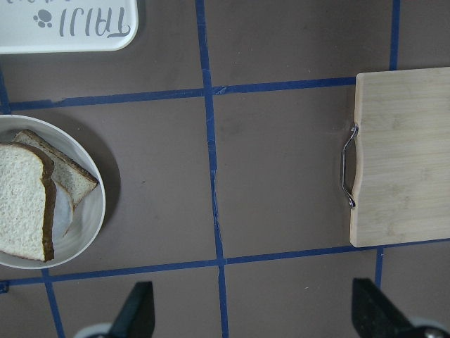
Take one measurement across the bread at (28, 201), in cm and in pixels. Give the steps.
True size ≈ 13.3 cm
Edge pixels: (28, 146), (28, 258)
Size in the image = 258 − 146 = 112 px
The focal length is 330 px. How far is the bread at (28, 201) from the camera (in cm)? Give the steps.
Depth = focal length × true size ÷ size in the image = 330 × 13.3 ÷ 112 = 39.2 cm
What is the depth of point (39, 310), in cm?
46.6
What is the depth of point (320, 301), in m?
0.495
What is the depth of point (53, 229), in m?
0.413
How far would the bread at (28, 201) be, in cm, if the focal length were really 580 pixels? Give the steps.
Depth = focal length × true size ÷ size in the image = 580 × 13.3 ÷ 112 = 68.9 cm
